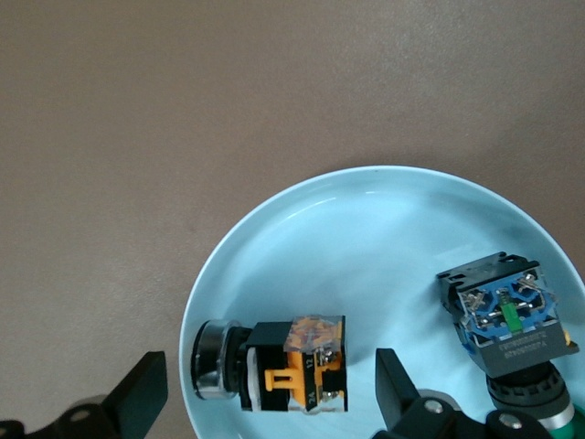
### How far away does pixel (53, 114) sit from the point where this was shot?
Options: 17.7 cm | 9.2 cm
17.7 cm

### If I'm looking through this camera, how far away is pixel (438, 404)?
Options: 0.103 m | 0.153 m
0.103 m

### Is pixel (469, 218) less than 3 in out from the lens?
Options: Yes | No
No

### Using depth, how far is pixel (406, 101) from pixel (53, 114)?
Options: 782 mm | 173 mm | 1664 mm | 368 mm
173 mm

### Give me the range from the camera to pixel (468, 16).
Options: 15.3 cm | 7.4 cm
15.3 cm

